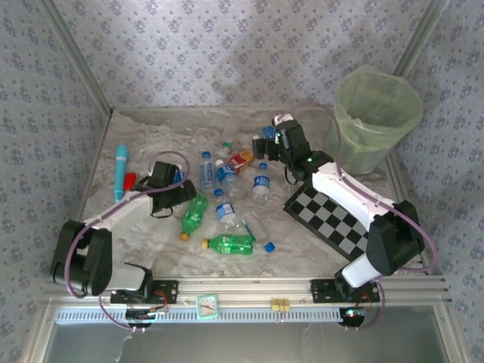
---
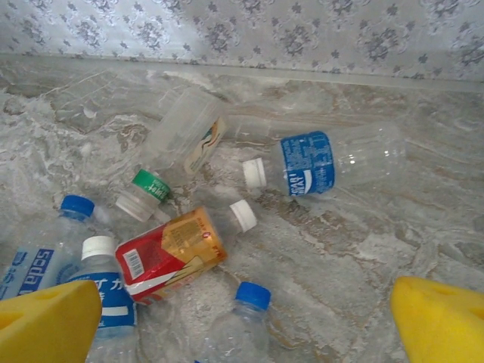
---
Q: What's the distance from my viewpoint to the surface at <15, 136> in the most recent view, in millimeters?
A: 439
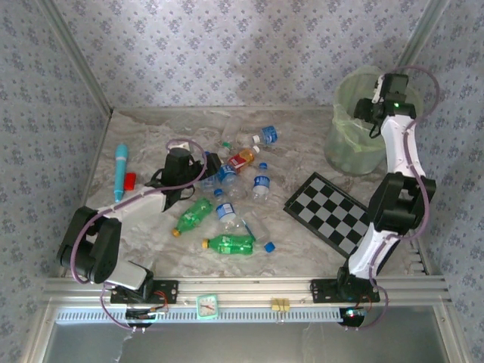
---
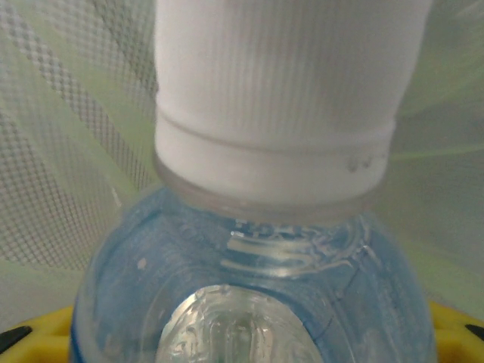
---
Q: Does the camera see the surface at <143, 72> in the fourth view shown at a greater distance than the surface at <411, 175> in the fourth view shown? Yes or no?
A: no
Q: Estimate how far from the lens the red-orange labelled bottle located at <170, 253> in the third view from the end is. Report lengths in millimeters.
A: 258
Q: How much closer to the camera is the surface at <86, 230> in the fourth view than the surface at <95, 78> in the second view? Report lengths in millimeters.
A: 325
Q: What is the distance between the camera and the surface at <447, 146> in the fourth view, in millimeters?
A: 145
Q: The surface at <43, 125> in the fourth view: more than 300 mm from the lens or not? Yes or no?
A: no
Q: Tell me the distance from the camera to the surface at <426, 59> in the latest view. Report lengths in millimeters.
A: 127
